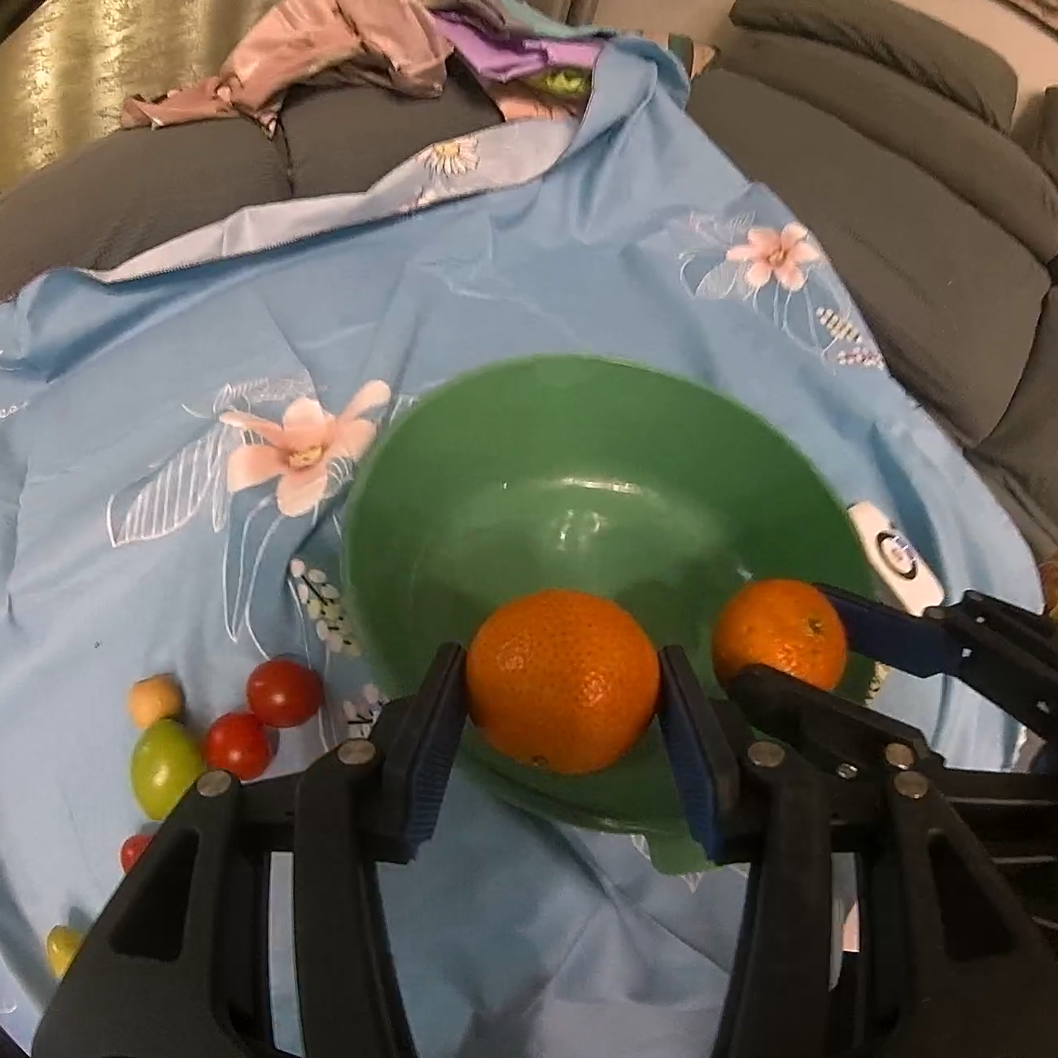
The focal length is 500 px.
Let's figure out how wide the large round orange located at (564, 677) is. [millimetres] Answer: approx. 41 millimetres
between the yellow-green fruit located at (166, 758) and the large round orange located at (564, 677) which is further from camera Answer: the yellow-green fruit
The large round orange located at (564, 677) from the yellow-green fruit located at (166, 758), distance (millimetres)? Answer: approx. 170 millimetres
